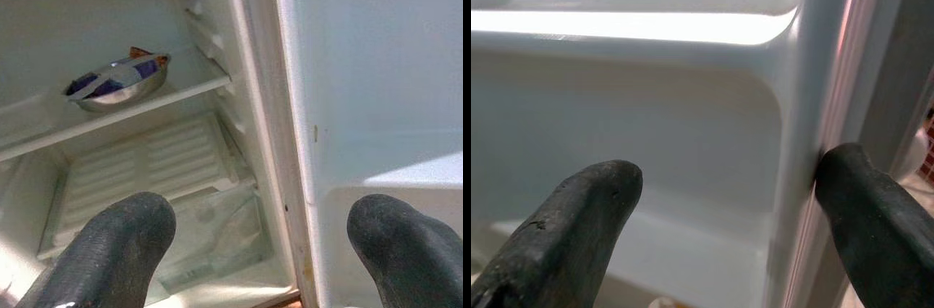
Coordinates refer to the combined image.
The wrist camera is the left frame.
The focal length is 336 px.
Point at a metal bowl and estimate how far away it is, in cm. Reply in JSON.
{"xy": [116, 75], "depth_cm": 48.4}
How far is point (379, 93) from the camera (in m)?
0.30
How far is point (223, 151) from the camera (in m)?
0.62
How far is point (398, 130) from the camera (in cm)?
31.3
